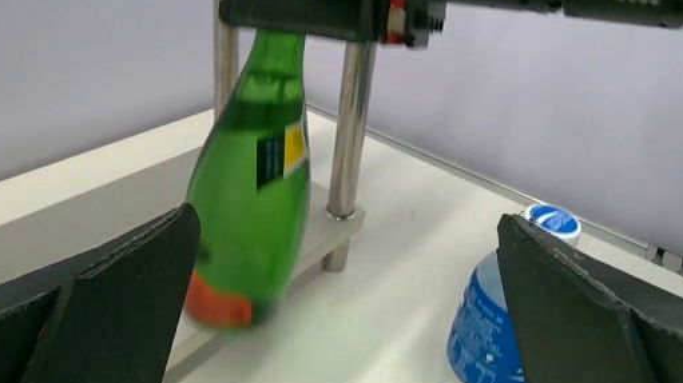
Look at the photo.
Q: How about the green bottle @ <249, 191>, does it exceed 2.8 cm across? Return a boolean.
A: True
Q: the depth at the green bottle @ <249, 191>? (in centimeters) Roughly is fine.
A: 27 cm
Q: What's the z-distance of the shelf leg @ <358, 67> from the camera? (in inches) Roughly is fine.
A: 16 in
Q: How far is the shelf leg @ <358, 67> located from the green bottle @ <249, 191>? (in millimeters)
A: 183 mm
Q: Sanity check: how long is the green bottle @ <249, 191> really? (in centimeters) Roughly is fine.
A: 15 cm
